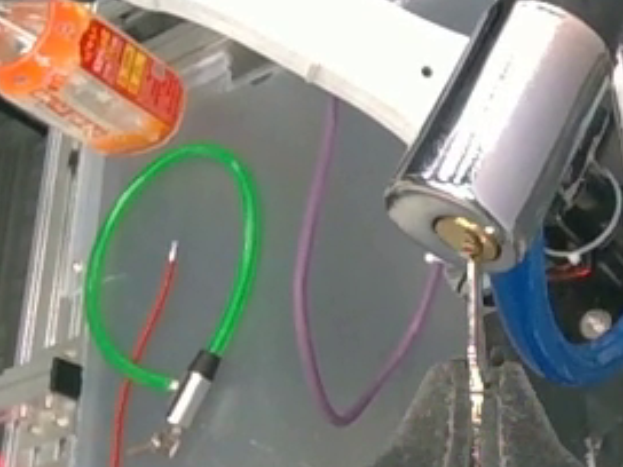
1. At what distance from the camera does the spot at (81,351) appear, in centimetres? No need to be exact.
approximately 88cm
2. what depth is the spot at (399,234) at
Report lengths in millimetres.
approximately 715mm
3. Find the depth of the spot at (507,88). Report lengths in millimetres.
approximately 153mm
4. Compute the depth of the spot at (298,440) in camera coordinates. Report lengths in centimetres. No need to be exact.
approximately 70cm
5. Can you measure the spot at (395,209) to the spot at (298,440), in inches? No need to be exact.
approximately 22in
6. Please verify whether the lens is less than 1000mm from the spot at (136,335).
yes
